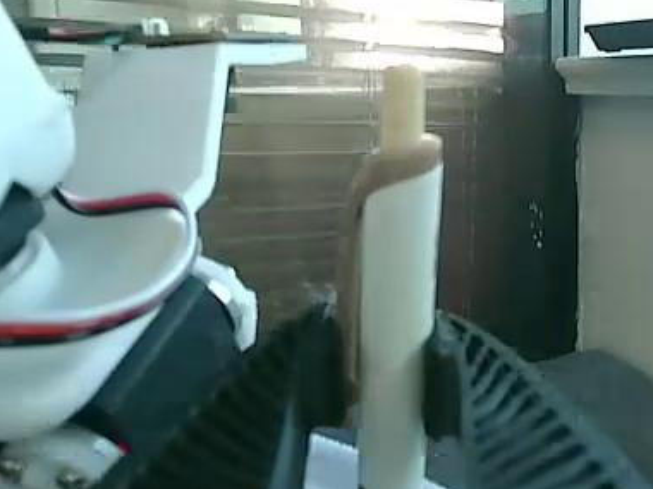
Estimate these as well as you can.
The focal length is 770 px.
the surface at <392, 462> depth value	12.2 centimeters
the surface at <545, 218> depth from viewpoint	65.3 centimeters
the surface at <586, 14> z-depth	64.7 centimeters
